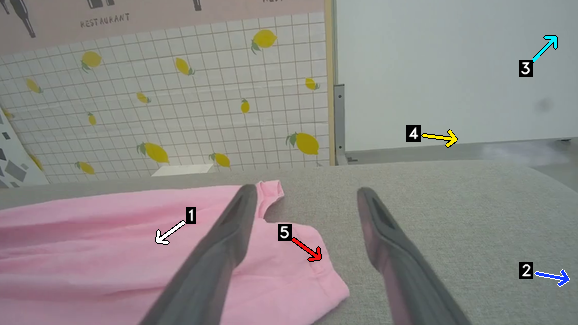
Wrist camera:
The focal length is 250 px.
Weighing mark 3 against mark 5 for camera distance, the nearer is mark 5.
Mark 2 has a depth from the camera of 19 cm.
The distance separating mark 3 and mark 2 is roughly 110 cm.
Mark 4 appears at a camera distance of 103 cm.
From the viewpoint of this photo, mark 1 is 25 cm away.
